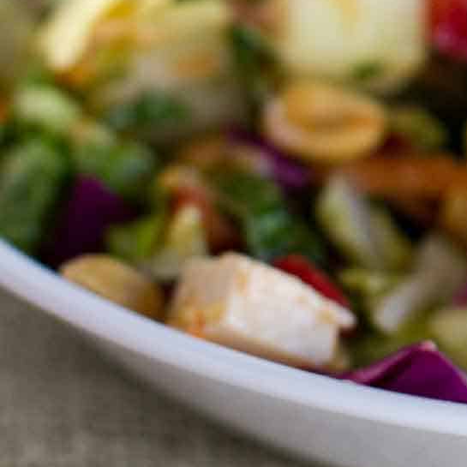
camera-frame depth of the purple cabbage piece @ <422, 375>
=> 330 mm
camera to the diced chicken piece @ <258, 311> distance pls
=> 332 mm
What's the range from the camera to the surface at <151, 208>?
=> 376 mm
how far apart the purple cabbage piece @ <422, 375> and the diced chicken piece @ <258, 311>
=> 21 mm
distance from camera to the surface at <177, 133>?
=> 394 mm
